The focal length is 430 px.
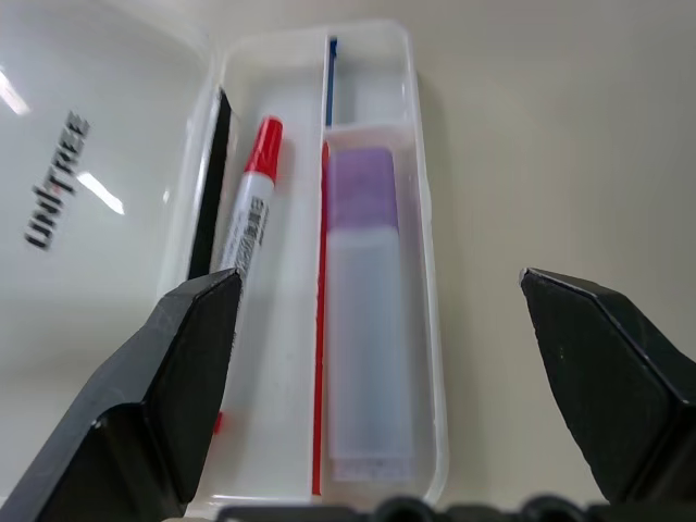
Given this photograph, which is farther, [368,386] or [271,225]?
[271,225]

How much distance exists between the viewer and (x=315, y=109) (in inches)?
7.70

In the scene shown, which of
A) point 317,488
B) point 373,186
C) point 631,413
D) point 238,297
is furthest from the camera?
point 373,186

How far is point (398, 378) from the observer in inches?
5.37

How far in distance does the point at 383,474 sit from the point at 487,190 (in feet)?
0.35

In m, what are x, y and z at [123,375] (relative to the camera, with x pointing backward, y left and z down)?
(-0.063, 0.033, 0.017)

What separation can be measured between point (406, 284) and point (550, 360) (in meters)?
0.07

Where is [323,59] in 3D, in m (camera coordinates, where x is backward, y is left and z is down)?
(-0.205, 0.011, -0.098)

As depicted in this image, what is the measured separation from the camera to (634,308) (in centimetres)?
7.4

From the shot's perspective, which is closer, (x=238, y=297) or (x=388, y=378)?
(x=238, y=297)

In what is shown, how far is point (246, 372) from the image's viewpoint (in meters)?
0.15

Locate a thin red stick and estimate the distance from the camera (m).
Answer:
(321, 327), 0.145 m

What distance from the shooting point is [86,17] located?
0.577 feet

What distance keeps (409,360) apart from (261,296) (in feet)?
0.19

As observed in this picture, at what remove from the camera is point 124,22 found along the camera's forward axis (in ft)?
0.61

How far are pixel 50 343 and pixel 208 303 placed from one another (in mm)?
82

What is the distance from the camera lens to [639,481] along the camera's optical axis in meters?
0.07

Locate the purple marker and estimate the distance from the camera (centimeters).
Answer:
(368,317), 14.5 centimeters

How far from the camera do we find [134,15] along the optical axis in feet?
0.63
